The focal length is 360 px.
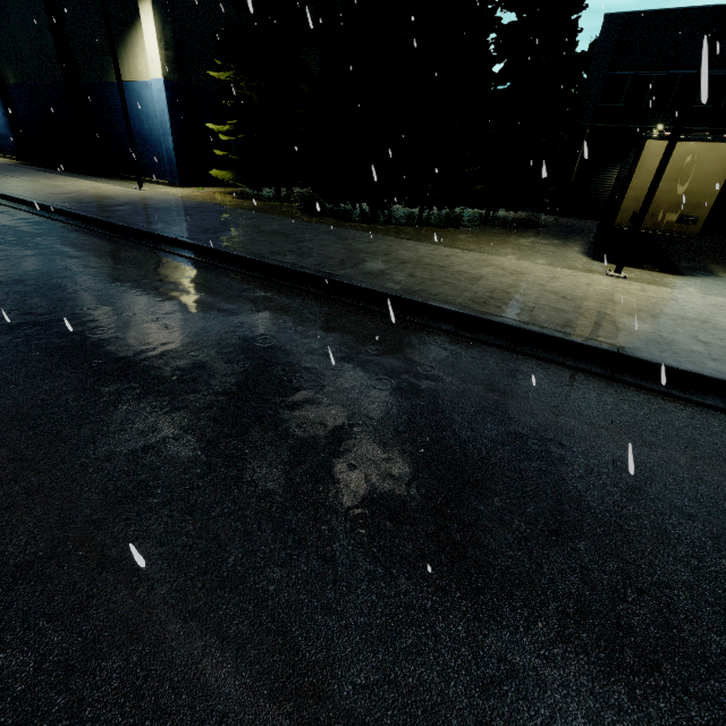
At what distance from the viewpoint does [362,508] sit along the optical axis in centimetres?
296

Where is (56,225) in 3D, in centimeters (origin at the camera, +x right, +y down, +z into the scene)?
(-938, -421, 1109)

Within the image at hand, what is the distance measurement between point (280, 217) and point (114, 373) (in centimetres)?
1120

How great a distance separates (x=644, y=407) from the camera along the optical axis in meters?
4.61

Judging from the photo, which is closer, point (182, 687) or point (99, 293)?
point (182, 687)

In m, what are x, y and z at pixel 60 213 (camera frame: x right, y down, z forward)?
(-10.06, -4.96, 12.08)

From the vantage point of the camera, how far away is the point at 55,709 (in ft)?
5.90

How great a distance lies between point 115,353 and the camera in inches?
189

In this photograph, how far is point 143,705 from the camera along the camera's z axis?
6.03ft

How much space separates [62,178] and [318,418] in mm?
24796

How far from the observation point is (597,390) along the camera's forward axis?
4891 millimetres

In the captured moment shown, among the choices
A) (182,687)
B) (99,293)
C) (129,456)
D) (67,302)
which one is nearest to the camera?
(182,687)

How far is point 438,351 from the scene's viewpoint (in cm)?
557

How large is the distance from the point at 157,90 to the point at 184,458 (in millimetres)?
24565

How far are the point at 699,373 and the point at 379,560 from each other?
17.0 ft

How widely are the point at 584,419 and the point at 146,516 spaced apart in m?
4.56

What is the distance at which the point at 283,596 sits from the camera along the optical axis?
7.66 feet

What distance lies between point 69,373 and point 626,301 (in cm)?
980

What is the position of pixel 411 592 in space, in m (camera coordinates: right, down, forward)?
(0.32, 1.53, 2.41)

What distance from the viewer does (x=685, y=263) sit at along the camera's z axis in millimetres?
12805

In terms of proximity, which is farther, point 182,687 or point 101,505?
point 101,505

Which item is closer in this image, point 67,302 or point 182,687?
point 182,687

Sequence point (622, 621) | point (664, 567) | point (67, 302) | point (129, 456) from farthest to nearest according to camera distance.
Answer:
1. point (67, 302)
2. point (129, 456)
3. point (664, 567)
4. point (622, 621)
